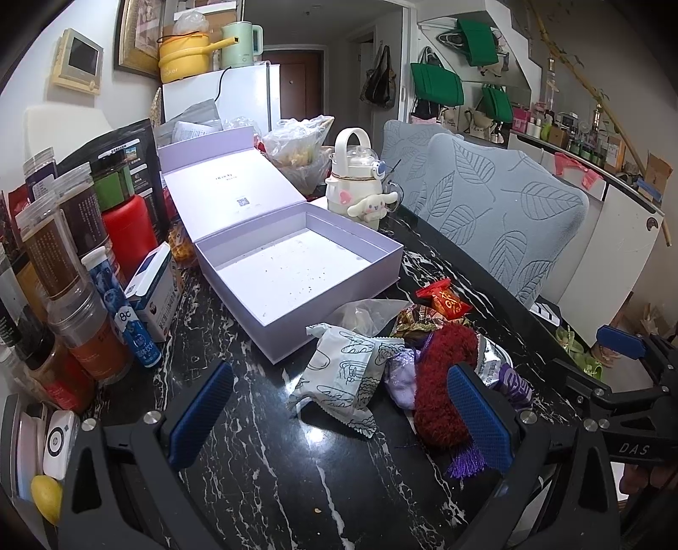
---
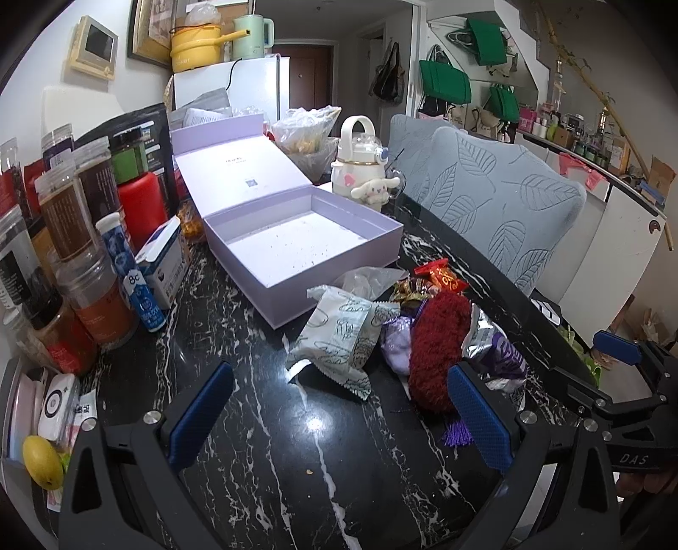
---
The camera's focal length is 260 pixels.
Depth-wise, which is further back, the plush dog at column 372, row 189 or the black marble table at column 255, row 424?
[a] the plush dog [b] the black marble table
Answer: [a] the plush dog
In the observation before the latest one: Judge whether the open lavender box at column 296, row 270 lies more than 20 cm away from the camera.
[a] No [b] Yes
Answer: [b] Yes
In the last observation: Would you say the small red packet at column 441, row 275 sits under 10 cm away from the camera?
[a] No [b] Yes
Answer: [a] No
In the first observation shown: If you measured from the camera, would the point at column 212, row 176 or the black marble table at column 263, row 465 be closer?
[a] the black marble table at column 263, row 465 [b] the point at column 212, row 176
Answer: [a] the black marble table at column 263, row 465
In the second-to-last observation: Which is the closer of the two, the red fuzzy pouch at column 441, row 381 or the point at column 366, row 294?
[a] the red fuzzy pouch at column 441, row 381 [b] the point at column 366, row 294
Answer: [a] the red fuzzy pouch at column 441, row 381
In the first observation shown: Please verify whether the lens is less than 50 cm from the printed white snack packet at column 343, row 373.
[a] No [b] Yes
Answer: [b] Yes
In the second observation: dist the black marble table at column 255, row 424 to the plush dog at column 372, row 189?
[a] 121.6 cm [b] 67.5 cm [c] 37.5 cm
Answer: [c] 37.5 cm
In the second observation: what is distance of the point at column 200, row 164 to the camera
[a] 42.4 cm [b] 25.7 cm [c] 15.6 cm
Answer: [a] 42.4 cm
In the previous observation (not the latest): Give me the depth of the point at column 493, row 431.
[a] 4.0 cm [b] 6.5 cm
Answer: [b] 6.5 cm
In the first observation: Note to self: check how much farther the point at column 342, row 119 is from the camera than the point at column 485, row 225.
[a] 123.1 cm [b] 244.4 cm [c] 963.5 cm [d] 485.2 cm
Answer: [b] 244.4 cm
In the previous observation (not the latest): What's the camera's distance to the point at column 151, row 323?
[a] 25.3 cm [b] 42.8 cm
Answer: [a] 25.3 cm
